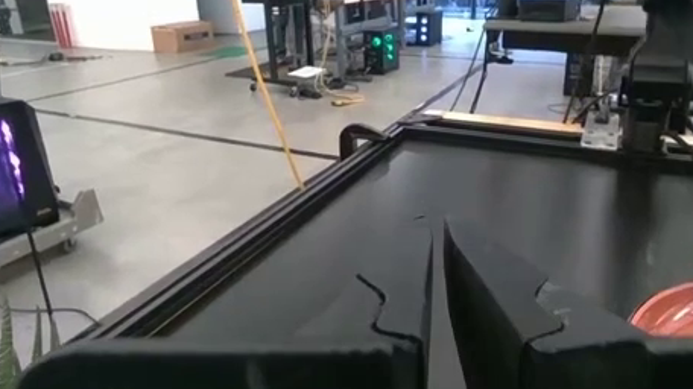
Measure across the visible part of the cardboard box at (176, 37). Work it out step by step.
Physical size: about 72.7 cm
Opposite edges: (154, 40), (213, 34)
Apparent size = sqrt((213 - 154)^2 + (40 - 34)^2) = 59 px
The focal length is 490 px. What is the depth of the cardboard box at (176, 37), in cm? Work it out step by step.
Depth = focal length * physical size / apparent size = 490 * 72.7 / 59 = 603.8 cm
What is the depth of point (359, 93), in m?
4.741
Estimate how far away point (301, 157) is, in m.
3.297
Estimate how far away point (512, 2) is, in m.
1.239
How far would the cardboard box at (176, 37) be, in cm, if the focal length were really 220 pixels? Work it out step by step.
Depth = focal length * physical size / apparent size = 220 * 72.7 / 59 = 271.1 cm
